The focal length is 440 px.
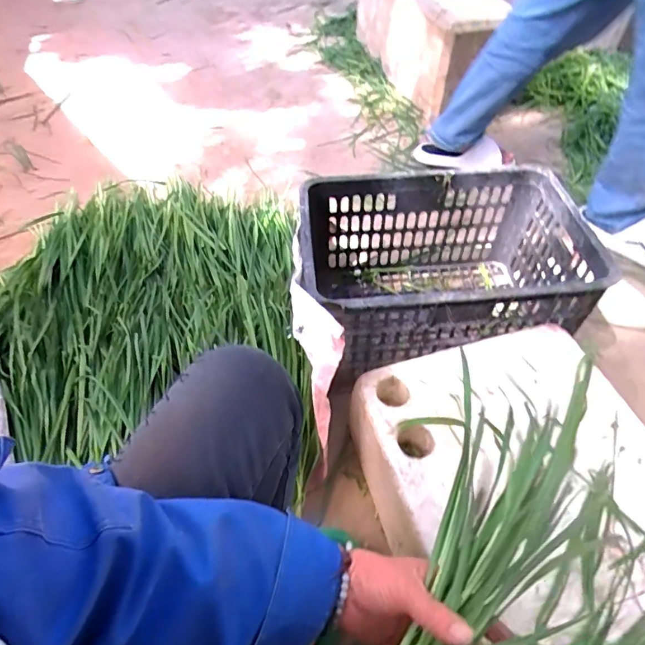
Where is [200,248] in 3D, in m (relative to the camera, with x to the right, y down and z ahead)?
(-0.241, -0.146, 0.876)

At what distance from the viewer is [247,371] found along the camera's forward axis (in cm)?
42.6

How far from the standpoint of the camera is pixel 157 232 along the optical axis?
0.890 meters

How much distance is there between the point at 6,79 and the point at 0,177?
0.486 m

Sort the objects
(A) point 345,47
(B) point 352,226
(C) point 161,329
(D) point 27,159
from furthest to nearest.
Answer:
(A) point 345,47 > (D) point 27,159 > (B) point 352,226 > (C) point 161,329

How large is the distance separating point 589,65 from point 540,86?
0.162 m

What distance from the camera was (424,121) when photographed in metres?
1.469

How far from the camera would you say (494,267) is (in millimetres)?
1053

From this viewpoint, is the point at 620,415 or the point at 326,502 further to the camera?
the point at 326,502

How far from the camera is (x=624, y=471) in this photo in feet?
1.912

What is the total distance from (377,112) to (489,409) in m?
1.209

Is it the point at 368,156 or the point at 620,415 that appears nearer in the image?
the point at 620,415

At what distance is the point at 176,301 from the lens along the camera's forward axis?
2.762 feet

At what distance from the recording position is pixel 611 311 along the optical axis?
952mm

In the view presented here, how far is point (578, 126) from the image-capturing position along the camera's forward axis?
1.402 metres

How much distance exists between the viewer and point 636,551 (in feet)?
1.708

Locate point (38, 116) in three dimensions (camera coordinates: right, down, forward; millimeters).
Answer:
(-898, -653, 1399)

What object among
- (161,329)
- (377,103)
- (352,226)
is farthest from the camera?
(377,103)

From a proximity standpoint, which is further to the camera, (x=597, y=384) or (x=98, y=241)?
(x=98, y=241)

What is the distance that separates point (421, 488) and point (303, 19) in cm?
241.2

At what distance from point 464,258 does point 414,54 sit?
2.908 feet

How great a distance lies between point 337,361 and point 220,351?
200 mm

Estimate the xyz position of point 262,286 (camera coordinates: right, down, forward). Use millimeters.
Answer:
(-117, -70, 858)
